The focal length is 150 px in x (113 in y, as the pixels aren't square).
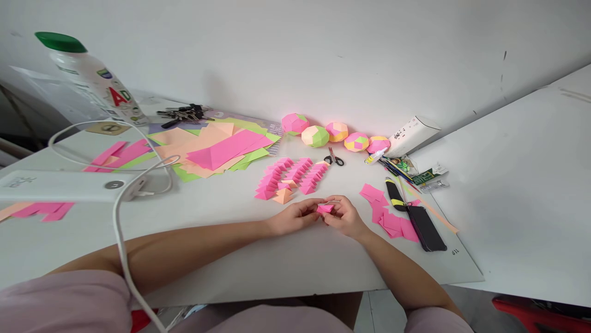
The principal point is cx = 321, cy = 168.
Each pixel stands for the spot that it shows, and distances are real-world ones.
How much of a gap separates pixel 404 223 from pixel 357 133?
0.411 meters

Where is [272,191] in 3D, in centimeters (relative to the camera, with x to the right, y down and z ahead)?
(-11.9, 7.3, 35.7)

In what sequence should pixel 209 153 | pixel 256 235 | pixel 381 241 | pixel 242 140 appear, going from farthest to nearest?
pixel 242 140, pixel 209 153, pixel 381 241, pixel 256 235

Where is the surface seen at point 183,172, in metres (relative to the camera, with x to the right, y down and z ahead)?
(-0.313, 0.013, 0.337)

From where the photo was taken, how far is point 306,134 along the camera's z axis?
1.576ft

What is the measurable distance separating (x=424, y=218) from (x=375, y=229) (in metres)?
0.189

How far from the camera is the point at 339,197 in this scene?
0.314m

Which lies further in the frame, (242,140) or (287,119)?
(287,119)

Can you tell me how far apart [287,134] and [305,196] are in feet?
0.986

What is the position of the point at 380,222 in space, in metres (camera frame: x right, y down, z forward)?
(0.160, 0.192, 0.398)

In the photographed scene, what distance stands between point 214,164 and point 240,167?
60 mm

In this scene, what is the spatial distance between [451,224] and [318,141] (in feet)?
1.824

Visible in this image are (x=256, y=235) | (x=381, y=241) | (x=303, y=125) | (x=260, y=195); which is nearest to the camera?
(x=256, y=235)

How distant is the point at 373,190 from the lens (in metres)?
0.473

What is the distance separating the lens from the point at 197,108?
0.466 metres

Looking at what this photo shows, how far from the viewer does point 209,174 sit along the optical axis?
352 millimetres

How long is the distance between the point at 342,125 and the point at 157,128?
1.701 feet

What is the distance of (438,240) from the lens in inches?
15.78

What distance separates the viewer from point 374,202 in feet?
1.435

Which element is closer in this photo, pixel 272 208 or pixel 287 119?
pixel 272 208

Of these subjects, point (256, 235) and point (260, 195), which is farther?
point (260, 195)

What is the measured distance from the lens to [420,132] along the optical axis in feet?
1.643

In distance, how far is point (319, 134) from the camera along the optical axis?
46.7cm
